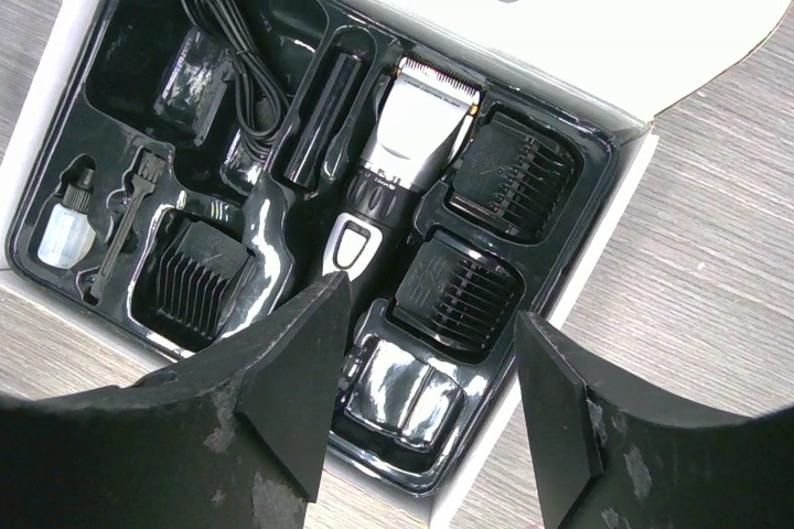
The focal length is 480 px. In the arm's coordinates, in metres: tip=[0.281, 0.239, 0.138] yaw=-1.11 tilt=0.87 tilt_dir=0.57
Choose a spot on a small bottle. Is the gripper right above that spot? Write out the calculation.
Small bottle: at (67, 237)
Spot straight below the gripper: (450, 298)
Error right in the image ≈ -0.196 m
Error up in the image ≈ 0.029 m
Image right, in the arm's axes = (cos(yaw), sin(yaw)) = (cos(-1.11), sin(-1.11)) = (0.445, -0.896)
Image up, in the arm's axes = (-sin(yaw), cos(yaw)) = (0.896, 0.445)
Move = error right × image right + error up × image up = -0.196 × (0.445, -0.896) + 0.029 × (0.896, 0.445) = (-0.061, 0.189) m
New position = tip + move = (0.281, 0.239) + (-0.061, 0.189) = (0.220, 0.428) m
Length of the move = √((-0.061)² + 0.189²) = 0.199 m
Lined up (within 0.02 m)? 0.199 ≥ 0.02, so no
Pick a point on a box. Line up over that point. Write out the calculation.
Box: at (630, 54)
Spot straight below the gripper: (450, 298)
Error right in the image ≈ 0.075 m
Error up in the image ≈ 0.102 m
Image right, in the arm's axes = (cos(yaw), sin(yaw)) = (cos(-1.11), sin(-1.11)) = (0.445, -0.896)
Image up, in the arm's axes = (-sin(yaw), cos(yaw)) = (0.896, 0.445)
Move = error right × image right + error up × image up = 0.075 × (0.445, -0.896) + 0.102 × (0.896, 0.445) = (0.125, -0.022) m
New position = tip + move = (0.281, 0.239) + (0.125, -0.022) = (0.406, 0.217) m
Length of the move = √(0.125² + (-0.022)²) = 0.127 m
Already lined up (within 0.02 m)? 0.127 ≥ 0.02, so no
